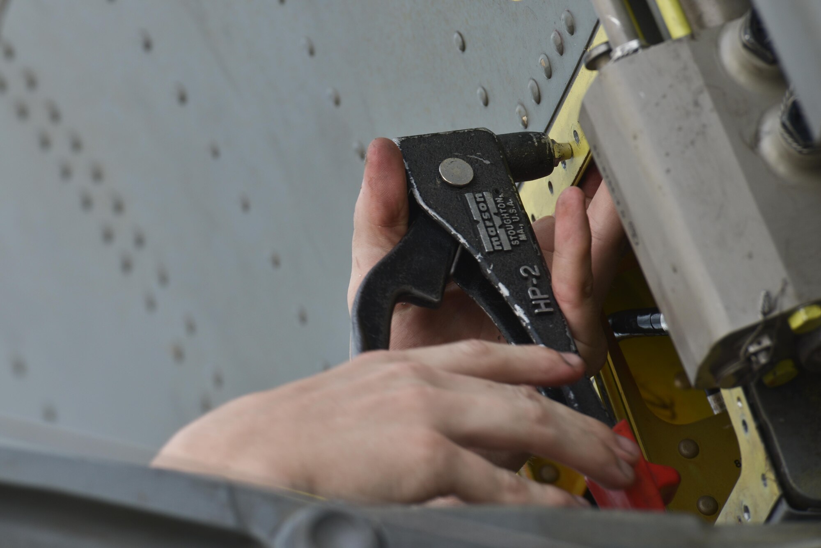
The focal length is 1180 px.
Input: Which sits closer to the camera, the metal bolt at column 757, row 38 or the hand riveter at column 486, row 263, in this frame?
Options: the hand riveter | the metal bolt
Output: the metal bolt
